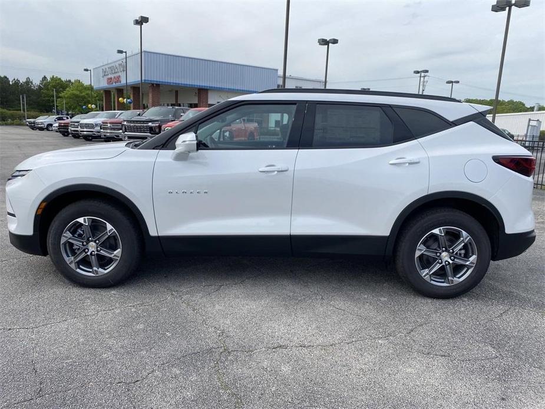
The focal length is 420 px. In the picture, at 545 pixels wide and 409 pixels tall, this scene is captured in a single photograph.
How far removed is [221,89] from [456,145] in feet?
134

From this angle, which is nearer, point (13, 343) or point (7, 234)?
point (13, 343)

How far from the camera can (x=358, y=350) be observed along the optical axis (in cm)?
292

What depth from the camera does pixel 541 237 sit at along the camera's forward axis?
20.0 feet

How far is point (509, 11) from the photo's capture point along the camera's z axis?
675 inches

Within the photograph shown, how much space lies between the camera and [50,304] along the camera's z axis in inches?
139

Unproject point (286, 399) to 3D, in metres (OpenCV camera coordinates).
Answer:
(0.08, 1.12, 2.40)

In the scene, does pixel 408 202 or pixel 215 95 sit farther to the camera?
pixel 215 95

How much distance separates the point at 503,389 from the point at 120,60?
158 feet

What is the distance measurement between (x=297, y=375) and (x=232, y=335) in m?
0.65

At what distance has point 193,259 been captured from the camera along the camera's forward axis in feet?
15.4

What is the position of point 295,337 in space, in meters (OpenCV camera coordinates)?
(0.17, 0.98, 3.07)

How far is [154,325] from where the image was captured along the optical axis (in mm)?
3211

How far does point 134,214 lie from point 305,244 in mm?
1545

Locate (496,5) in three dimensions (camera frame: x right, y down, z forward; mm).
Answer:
(9104, -8064, 16984)

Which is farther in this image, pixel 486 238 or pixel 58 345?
pixel 486 238

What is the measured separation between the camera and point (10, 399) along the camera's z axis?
2.34 meters

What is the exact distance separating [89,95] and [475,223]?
281 feet

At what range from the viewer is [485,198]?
3.58 metres

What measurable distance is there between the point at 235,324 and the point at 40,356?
1344mm

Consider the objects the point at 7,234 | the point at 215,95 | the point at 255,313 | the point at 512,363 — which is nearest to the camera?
the point at 512,363

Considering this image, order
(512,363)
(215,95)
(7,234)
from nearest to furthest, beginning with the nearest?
(512,363), (7,234), (215,95)

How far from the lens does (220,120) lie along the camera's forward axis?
3.71 metres
